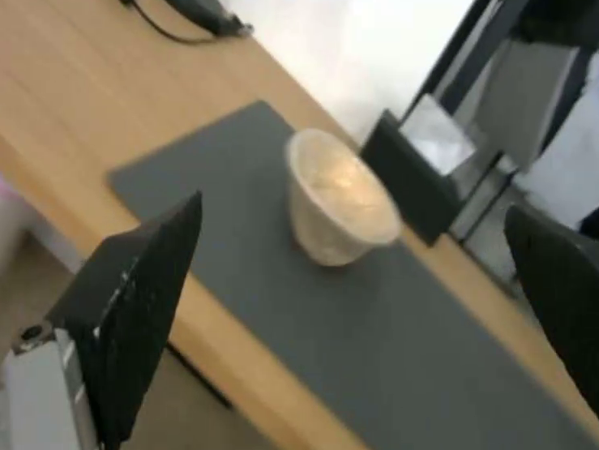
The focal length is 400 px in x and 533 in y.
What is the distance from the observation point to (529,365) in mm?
684

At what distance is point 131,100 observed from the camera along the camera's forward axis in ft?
1.479

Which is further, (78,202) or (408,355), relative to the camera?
(408,355)

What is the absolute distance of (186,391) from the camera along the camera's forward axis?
4.234 ft

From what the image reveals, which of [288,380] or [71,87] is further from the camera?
[71,87]

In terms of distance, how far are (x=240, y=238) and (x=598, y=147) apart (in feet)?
9.120

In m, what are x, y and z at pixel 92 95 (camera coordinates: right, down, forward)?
(-0.213, -0.101, 0.416)

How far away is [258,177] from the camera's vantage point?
513mm

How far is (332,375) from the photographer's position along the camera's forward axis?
1.207 feet

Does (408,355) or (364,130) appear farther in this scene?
(364,130)

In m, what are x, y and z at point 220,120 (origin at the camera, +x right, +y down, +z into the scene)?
(-0.107, -0.107, 0.543)

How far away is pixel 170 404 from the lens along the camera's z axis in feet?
4.050

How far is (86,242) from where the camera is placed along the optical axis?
323mm

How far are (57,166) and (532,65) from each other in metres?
1.979

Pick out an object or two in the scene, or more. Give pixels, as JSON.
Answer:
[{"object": "beige paper-pulp bowl", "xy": [335, 204]}]

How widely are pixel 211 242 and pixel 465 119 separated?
2.814 m

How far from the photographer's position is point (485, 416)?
0.477m

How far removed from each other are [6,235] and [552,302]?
1308 mm
